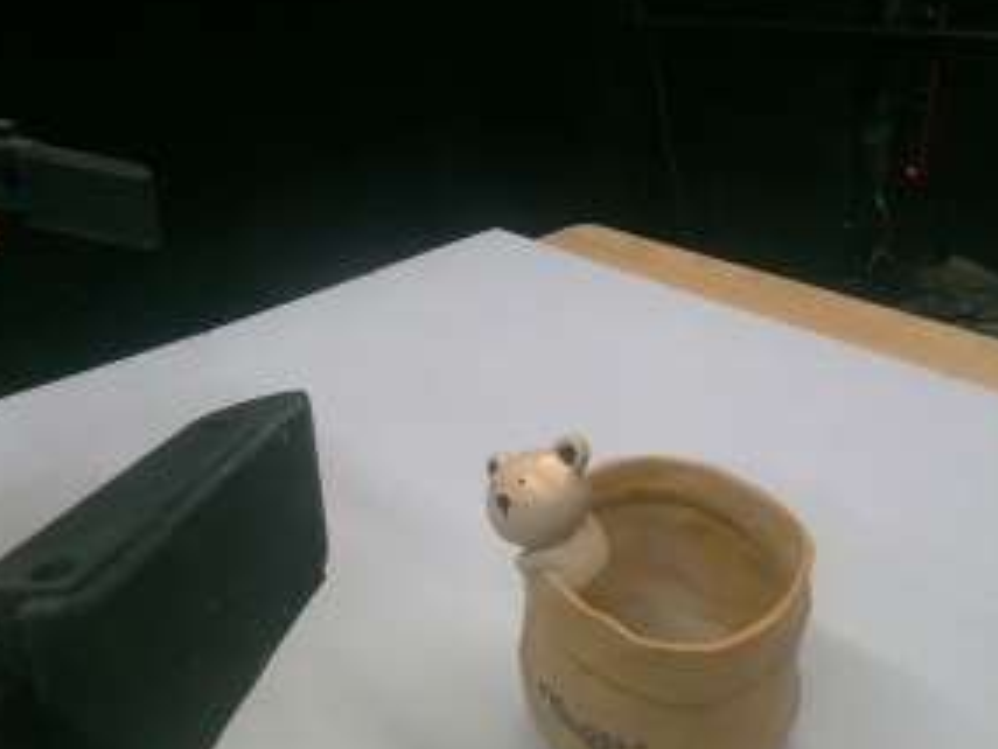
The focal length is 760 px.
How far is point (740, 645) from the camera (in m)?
0.17
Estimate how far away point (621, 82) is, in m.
1.37
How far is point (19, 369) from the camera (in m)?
0.87
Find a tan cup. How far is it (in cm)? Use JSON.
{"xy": [653, 652], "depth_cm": 17.5}
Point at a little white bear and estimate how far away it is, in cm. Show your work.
Position in the image: (541, 516)
Edges: (532, 453), (558, 576)
Apparent size = √((558 - 532)² + (576 - 453)²) = 126 px
Physical size ≈ 3.2 cm
Distance = focal length × physical size / apparent size = 760 × 3.2 / 126 = 19.3 cm
